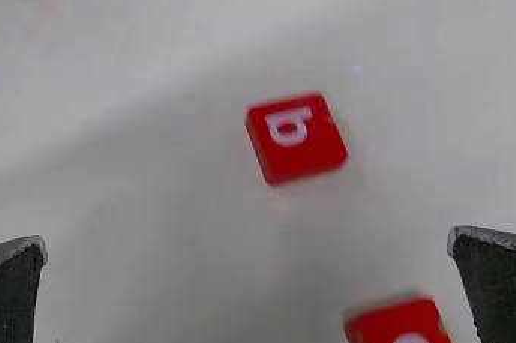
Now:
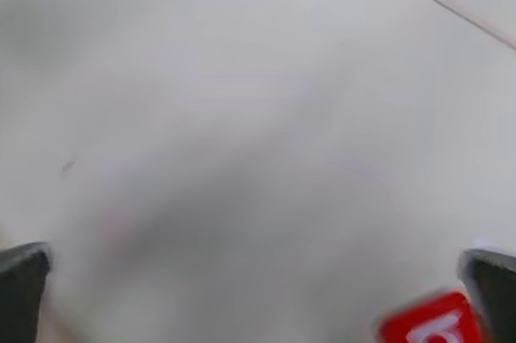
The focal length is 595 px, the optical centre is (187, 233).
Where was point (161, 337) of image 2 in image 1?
[86, 108]
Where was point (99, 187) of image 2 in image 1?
out of view
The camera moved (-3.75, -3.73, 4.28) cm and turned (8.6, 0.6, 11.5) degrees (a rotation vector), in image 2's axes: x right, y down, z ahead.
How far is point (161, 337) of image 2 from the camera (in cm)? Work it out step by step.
Same point in image 1: (86, 108)
Lens distortion: small
Without the rotation = (86, 108) rotated by (-8.6, -0.6, -11.5) degrees = (68, 221)
Disparity in y = 221 - 337 = -116 px
Pixels from centre = 221 - 233 = -12 px
Depth = (focal length * move down - pixels from centre * move ahead) / disparity = (595 * (-3.73) - (-12) * 4.28) / (-116) = (-2219.35 - (-51.36)) / (-116) = -2167.99 / (-116) = 18.7 cm
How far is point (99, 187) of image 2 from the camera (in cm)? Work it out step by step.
Same point in image 1: out of view, so can't triangulate
Depth by eye ≈ 21.6 cm
